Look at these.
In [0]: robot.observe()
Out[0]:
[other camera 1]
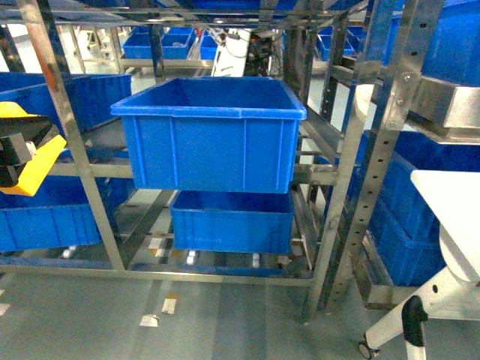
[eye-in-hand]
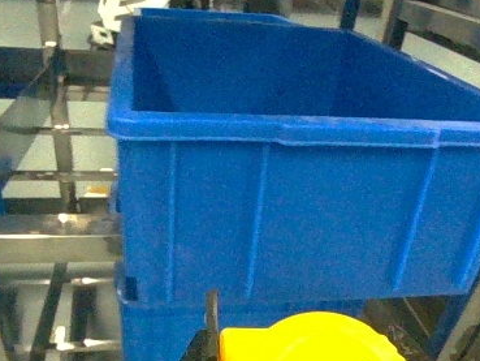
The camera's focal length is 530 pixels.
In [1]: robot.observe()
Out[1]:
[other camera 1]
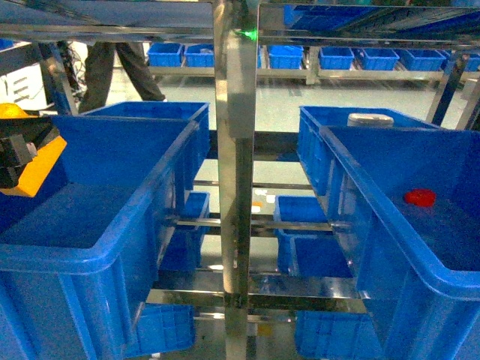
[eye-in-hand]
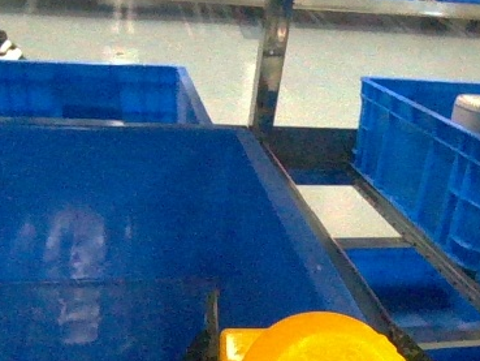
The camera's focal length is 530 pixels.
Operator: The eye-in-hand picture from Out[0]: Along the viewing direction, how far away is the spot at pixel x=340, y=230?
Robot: 17 inches
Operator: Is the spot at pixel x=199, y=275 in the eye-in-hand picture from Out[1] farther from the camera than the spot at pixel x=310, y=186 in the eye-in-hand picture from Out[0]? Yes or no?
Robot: Yes
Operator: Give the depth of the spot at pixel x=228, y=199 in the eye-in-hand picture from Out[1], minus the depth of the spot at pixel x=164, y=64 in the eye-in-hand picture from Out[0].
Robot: -12 inches
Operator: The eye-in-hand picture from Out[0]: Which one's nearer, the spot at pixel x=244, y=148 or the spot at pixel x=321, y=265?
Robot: The spot at pixel x=244, y=148
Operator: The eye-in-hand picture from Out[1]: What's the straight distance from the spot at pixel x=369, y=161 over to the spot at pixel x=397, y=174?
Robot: 4 inches
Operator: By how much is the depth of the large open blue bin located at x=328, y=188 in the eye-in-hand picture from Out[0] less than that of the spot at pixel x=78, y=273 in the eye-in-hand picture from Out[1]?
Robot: 5 inches
